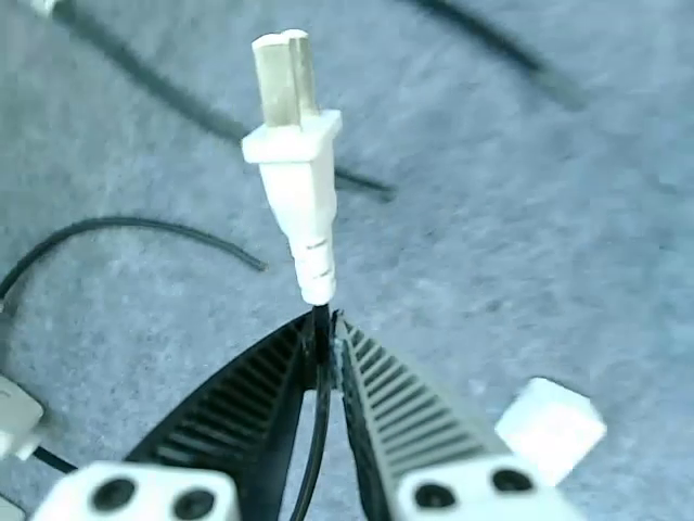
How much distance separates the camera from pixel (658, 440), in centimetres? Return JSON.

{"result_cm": 21.8}

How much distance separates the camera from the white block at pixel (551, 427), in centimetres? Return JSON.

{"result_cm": 20.1}

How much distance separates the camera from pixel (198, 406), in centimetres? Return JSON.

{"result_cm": 9.4}

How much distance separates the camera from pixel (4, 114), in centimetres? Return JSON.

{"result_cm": 17.9}

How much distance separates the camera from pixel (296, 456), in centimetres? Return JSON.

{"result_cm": 23.4}

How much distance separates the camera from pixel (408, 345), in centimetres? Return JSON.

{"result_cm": 20.6}

